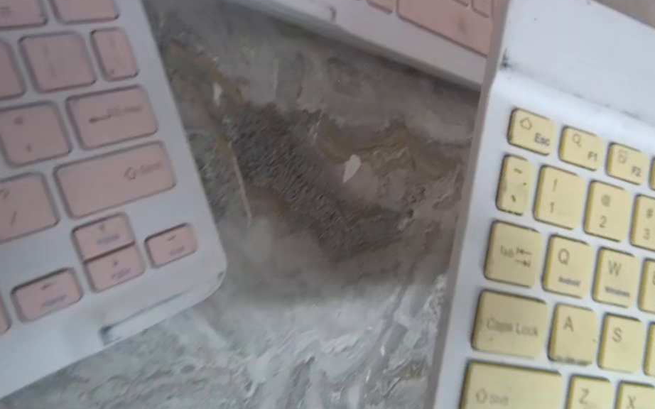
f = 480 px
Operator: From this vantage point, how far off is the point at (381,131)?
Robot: I'd estimate 21.8 centimeters.
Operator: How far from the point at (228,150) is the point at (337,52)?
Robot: About 6.3 centimeters, straight-line.
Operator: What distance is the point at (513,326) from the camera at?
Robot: Around 11.7 centimeters.
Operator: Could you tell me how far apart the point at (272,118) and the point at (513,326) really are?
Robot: I get 11.7 centimeters.
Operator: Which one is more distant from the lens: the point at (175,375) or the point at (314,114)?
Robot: The point at (314,114) is deeper.
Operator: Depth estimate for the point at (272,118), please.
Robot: About 19.1 centimeters from the camera.
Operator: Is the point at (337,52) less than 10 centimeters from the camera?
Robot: Nope
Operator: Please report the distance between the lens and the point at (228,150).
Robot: The depth is 18.3 centimeters.
